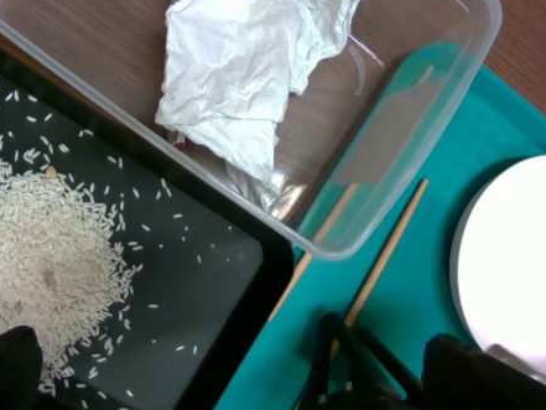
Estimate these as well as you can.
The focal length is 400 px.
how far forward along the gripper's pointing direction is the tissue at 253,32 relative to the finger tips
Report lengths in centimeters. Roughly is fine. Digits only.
20
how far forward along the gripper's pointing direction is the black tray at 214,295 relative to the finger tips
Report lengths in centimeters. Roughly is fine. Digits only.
16
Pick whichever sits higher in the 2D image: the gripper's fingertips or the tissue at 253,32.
The tissue at 253,32.
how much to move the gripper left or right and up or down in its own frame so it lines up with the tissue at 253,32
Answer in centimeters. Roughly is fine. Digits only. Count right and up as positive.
1, 6
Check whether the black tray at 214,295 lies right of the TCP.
No.
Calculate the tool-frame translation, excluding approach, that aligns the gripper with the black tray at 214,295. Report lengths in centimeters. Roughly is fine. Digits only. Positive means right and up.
-2, -11
